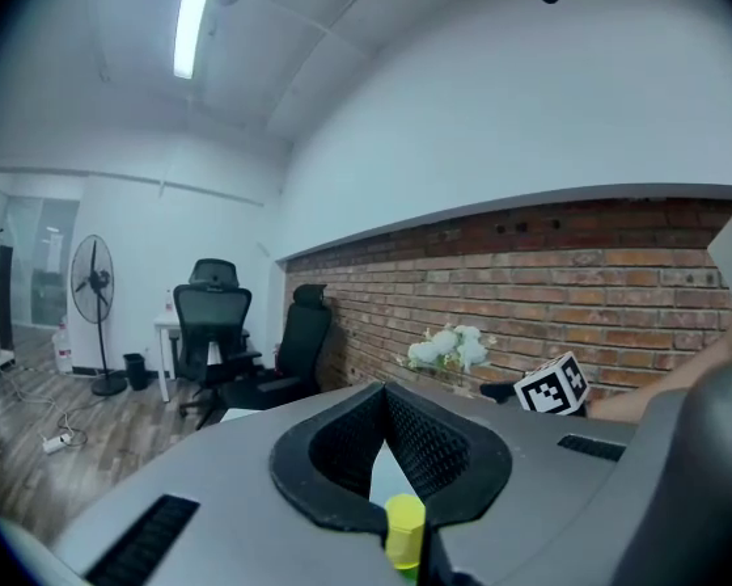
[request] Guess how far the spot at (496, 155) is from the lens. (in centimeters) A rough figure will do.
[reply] 48 centimeters
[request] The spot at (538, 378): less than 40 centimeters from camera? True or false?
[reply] True
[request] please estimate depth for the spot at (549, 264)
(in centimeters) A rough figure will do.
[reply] 48 centimeters
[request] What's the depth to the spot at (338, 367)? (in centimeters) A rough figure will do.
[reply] 136 centimeters
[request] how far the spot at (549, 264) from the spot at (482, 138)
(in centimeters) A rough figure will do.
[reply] 49 centimeters
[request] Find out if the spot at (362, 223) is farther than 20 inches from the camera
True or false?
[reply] True
